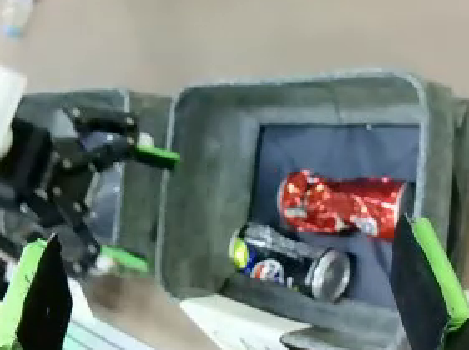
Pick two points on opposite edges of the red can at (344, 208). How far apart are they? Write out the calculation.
Actual size ≈ 4.6 cm
Endpoints: (342, 231), (347, 180)
Apparent size = √((347 − 342)² + (231 − 180)²) = 51 px
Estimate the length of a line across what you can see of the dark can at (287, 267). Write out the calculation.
Actual size ≈ 4.4 cm
Endpoints: (282, 284), (297, 240)
Apparent size = √((297 − 282)² + (284 − 240)²) = 46 px
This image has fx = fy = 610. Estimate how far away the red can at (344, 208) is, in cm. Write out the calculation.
Depth = focal length × actual size / apparent size = 610 × 4.6 / 51 = 55.0 cm
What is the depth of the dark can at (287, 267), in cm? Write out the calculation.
Depth = focal length × actual size / apparent size = 610 × 4.4 / 46 = 58.3 cm
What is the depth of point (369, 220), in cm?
49.5
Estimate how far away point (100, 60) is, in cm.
94.8
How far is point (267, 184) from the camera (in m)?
0.642
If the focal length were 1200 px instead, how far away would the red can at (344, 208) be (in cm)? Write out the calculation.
Depth = focal length × actual size / apparent size = 1200 × 4.6 / 51 = 108.2 cm
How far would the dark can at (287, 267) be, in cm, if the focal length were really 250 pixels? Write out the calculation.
Depth = focal length × actual size / apparent size = 250 × 4.4 / 46 = 23.9 cm
